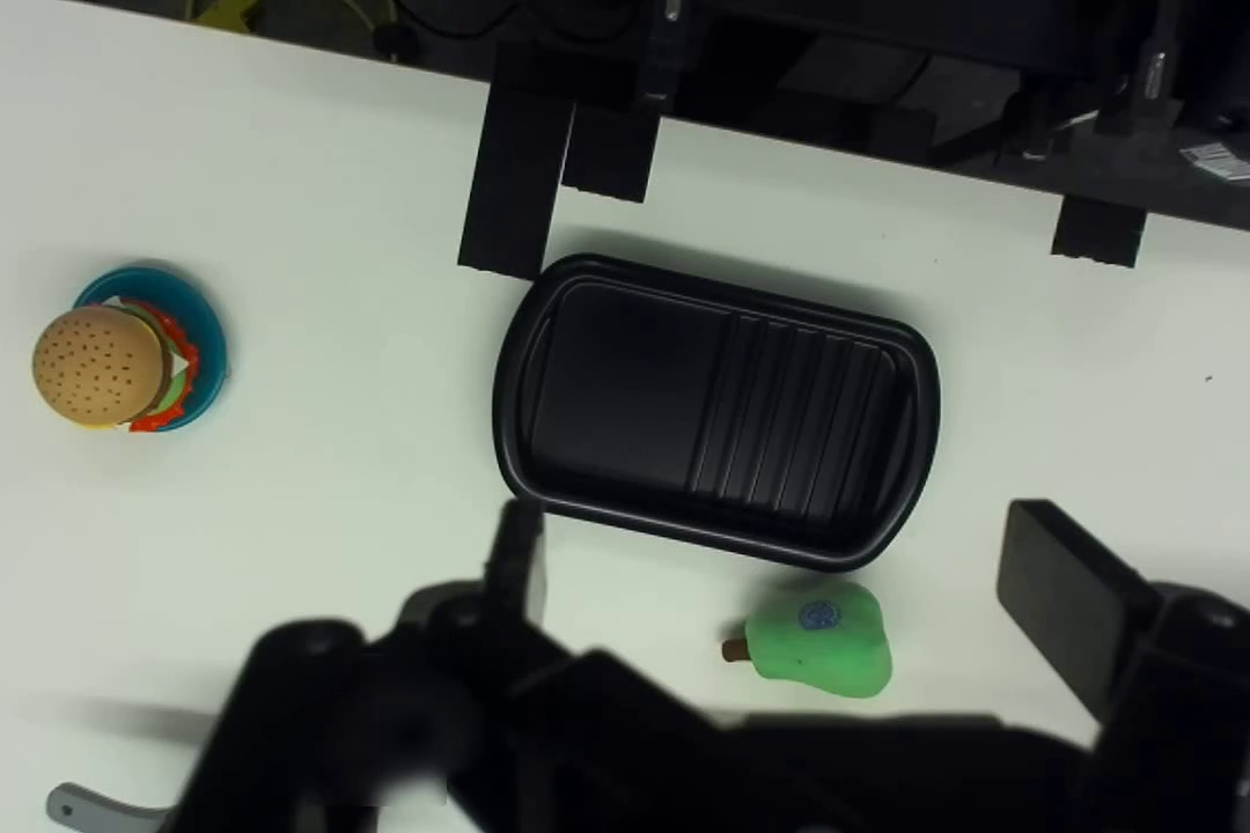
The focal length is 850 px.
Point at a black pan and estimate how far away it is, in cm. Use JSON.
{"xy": [625, 382], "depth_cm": 52.5}
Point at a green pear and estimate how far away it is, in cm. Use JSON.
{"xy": [828, 648], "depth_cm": 48.9}
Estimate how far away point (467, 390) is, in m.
0.530
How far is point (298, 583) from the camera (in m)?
0.552
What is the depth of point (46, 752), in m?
0.578
